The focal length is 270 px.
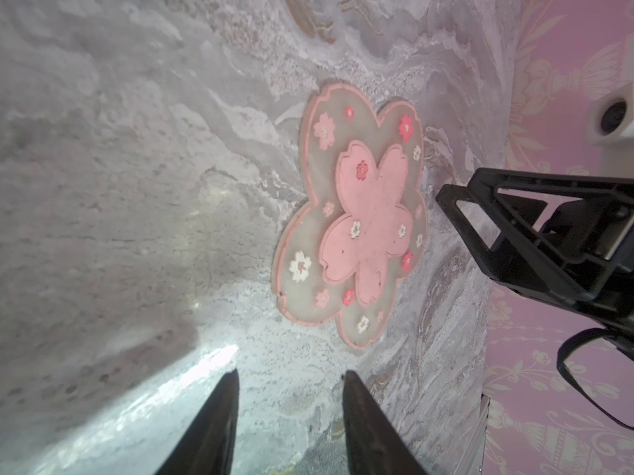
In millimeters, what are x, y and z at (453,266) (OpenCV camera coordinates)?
(144, 28, 302)

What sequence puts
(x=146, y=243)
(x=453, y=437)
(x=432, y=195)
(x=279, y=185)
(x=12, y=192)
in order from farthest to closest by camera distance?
(x=453, y=437), (x=432, y=195), (x=279, y=185), (x=146, y=243), (x=12, y=192)

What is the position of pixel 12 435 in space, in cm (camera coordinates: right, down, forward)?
(-8.3, 5.1, 6.5)

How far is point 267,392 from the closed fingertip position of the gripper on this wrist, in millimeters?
47

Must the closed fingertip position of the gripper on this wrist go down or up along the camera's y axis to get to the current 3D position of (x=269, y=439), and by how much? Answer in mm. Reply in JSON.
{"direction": "down", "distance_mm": 49}

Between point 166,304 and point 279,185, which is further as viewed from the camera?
point 279,185

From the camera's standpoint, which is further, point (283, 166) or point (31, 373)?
point (283, 166)

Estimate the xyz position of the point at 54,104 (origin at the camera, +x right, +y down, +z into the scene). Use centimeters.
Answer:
(-6.8, -3.3, 6.2)

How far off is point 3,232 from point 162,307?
1.80 inches

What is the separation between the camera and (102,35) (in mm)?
67

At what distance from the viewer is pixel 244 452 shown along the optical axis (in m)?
0.128

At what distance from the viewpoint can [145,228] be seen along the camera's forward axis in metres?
0.082

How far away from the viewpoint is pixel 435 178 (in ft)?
0.776

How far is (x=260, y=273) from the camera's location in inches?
4.64

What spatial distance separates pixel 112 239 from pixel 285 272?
0.239ft

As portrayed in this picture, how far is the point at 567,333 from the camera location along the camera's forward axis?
1.519 feet

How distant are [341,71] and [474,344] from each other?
0.423 meters

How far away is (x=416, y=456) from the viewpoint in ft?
1.015

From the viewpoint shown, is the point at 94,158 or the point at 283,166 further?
the point at 283,166

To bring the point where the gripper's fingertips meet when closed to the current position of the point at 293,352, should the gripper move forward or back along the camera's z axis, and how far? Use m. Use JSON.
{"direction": "forward", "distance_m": 0.048}

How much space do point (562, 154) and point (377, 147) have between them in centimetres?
38.3

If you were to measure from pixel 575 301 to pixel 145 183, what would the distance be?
230 millimetres

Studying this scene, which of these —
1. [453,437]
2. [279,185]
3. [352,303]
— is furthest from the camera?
[453,437]

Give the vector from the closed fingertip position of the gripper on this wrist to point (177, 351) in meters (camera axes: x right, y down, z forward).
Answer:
(-0.042, -0.009, 0.001)

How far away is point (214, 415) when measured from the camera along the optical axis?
6.9 centimetres

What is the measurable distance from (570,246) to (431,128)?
4.42 inches

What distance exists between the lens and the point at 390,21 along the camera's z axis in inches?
6.28
